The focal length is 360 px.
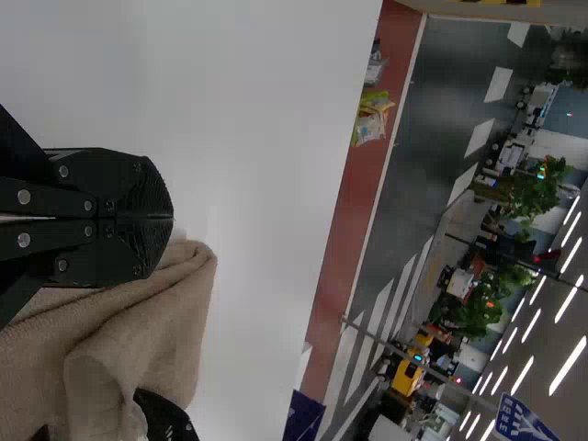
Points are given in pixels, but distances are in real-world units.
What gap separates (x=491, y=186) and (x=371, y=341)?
4.926 meters

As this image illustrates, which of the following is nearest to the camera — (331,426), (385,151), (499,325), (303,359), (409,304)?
(303,359)

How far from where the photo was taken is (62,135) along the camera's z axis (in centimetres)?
22.4

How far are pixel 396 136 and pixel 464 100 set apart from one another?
217.0cm

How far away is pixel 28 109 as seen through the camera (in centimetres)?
20.5

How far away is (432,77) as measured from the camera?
10.684 feet

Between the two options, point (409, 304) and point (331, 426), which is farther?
point (409, 304)

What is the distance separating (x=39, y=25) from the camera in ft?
0.639

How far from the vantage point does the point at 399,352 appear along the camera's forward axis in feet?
10.907

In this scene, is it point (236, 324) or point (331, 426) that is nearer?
point (236, 324)

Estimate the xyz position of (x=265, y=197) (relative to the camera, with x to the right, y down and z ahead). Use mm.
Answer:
(-32, -22, 425)

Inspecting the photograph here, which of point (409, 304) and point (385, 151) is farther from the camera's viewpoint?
point (409, 304)

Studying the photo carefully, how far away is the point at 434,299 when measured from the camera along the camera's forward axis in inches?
366.03

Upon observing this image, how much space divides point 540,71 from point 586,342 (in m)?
8.263

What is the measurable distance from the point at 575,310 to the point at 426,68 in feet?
20.617

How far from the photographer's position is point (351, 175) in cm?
262.1

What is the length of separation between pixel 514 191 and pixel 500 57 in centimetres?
373.3

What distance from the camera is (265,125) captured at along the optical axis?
0.374 meters

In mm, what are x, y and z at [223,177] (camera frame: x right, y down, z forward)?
(-68, -39, 355)

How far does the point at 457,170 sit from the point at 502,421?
4.120 metres

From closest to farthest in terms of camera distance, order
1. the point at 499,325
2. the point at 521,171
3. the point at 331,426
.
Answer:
1. the point at 331,426
2. the point at 521,171
3. the point at 499,325

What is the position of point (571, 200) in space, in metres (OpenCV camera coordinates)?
(8.501, -0.497, 10.933)

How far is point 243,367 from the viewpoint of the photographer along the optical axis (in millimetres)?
543
